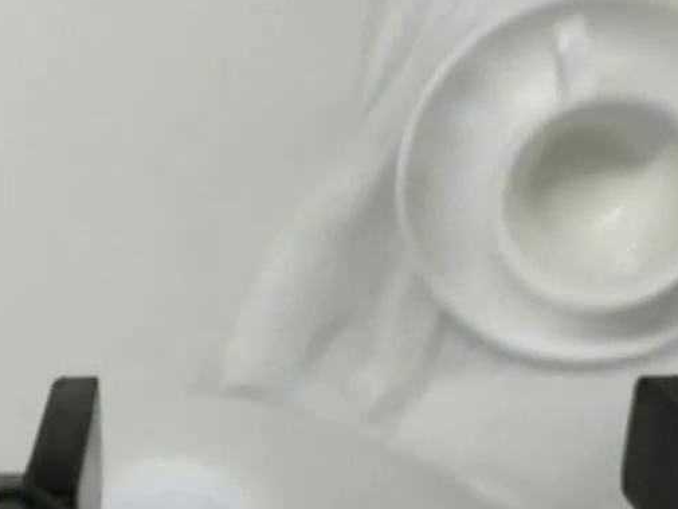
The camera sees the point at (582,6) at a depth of 13.2 in.
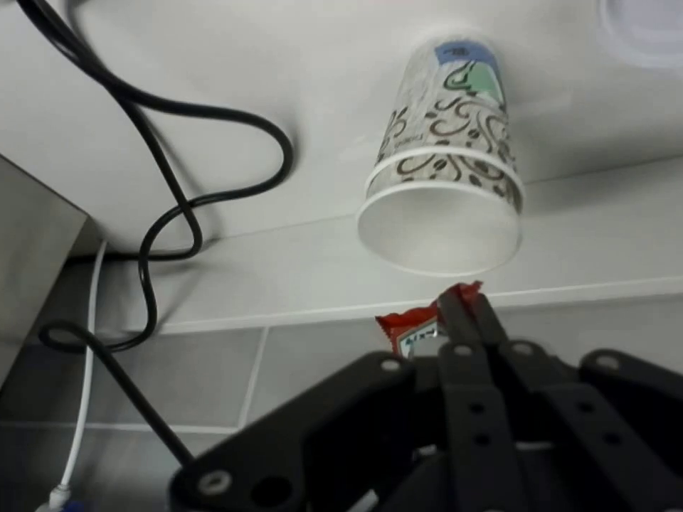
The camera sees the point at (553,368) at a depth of 4.6 in.
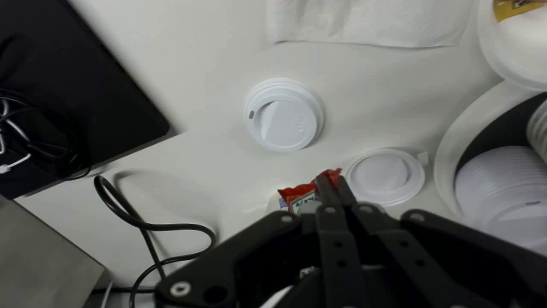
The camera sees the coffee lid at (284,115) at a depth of 13.2 in.
